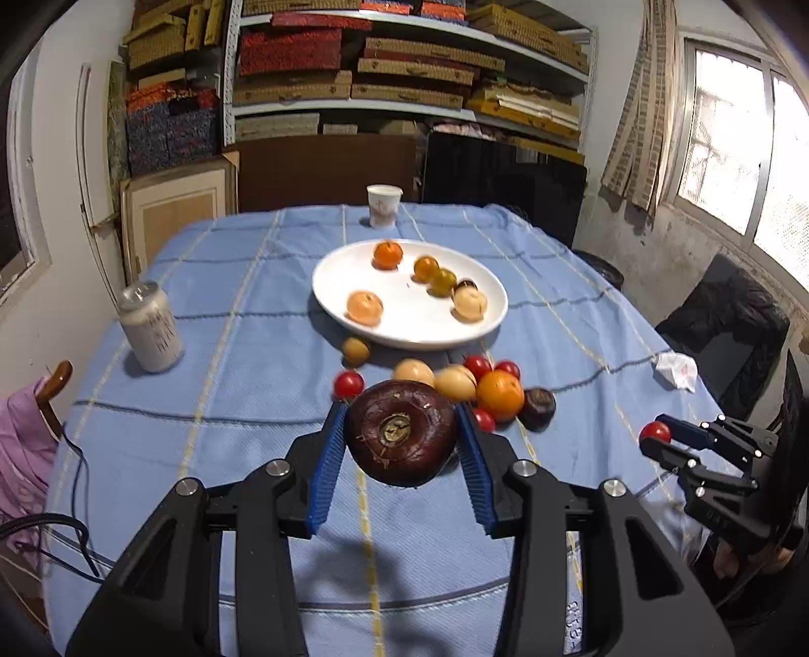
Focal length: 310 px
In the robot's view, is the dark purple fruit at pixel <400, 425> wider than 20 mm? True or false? True.
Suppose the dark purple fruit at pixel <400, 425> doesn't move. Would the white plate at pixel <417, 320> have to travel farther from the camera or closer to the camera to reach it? Closer.
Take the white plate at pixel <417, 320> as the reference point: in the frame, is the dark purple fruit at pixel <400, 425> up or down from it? Down.
